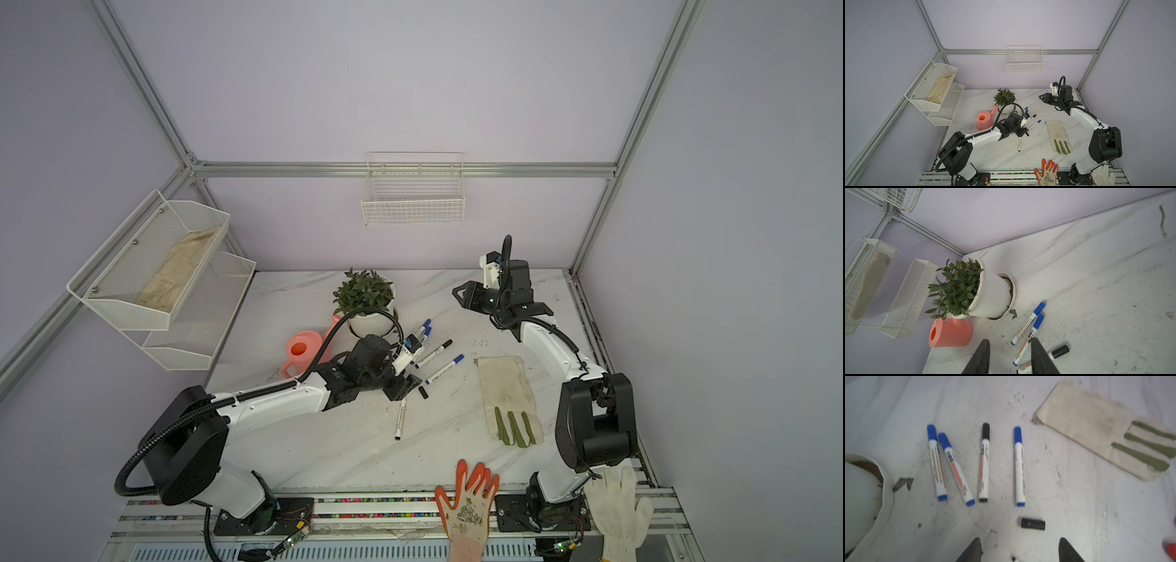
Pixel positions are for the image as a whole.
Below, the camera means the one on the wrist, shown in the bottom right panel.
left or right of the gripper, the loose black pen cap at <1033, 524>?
right

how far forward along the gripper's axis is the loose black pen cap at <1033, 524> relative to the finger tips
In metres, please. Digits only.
0.071

